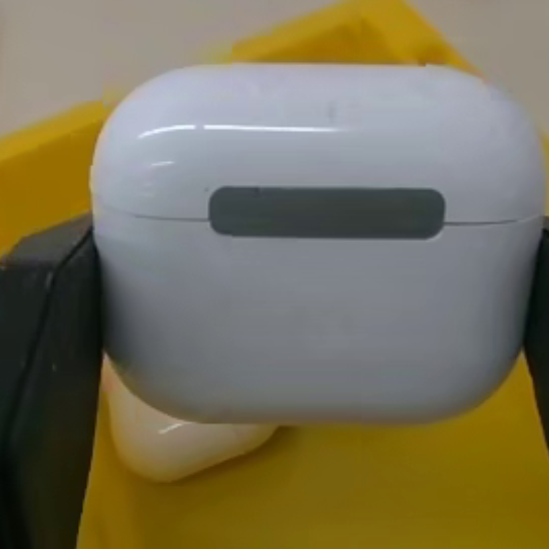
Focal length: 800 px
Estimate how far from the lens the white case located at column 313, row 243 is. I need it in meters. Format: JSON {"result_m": 0.085}
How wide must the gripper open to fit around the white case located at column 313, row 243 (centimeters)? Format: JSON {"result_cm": 4.8}
